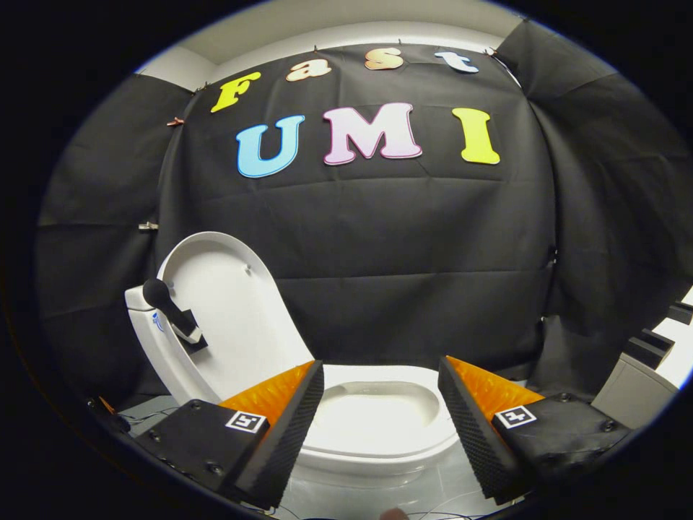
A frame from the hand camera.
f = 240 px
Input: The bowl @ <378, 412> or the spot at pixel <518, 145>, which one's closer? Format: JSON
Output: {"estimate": "bowl @ <378, 412>"}
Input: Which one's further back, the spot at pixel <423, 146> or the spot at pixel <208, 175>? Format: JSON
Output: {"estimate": "spot at pixel <208, 175>"}
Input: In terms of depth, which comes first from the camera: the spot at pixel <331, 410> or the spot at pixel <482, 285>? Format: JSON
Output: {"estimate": "spot at pixel <331, 410>"}
